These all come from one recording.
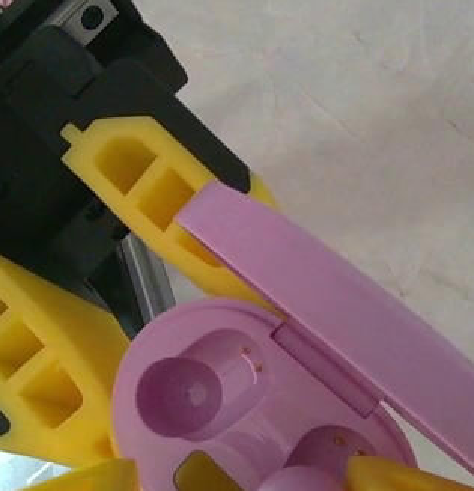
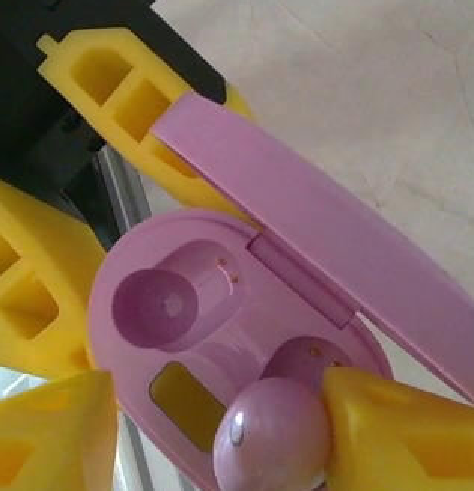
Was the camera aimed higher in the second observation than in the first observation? no
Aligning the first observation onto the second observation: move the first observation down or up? up
